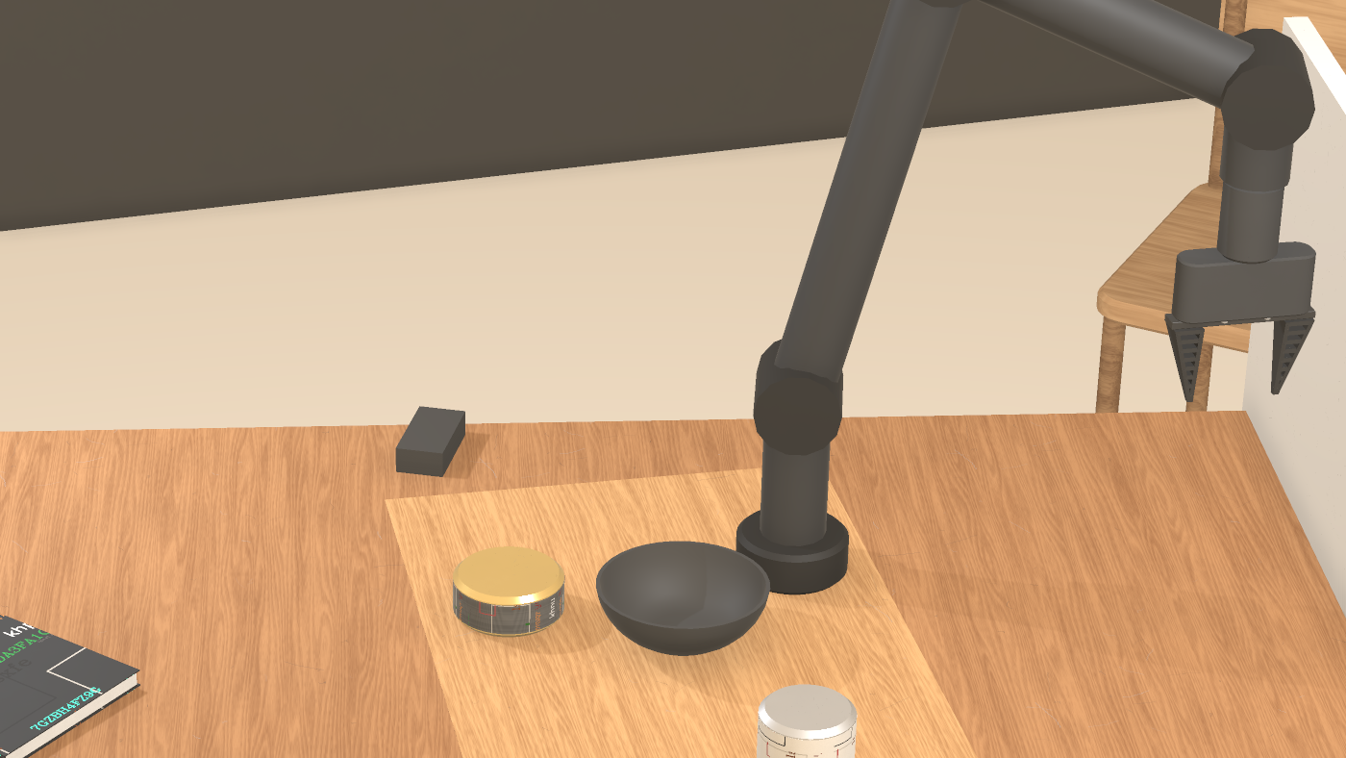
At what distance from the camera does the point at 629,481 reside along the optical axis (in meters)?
2.93

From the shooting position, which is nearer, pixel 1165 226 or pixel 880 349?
pixel 1165 226

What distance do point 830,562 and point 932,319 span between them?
2.60m

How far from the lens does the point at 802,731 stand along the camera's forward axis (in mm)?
2370

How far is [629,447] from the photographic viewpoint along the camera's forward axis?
2980 millimetres

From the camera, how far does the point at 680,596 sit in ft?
9.01

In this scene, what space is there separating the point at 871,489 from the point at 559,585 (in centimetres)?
33.5

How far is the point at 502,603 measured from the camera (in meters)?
2.69

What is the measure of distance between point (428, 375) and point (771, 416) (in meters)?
2.47

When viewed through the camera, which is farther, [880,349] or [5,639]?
[880,349]

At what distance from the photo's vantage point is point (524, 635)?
8.872 ft

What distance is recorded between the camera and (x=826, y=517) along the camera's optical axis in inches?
109.53

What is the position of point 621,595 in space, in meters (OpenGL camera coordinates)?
(-0.039, -0.165, -2.725)

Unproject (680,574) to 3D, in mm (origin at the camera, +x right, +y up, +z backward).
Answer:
(6, -150, -2750)

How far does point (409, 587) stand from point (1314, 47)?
836 mm

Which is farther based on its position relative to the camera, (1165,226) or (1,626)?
(1165,226)

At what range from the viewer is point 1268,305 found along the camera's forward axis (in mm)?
2669
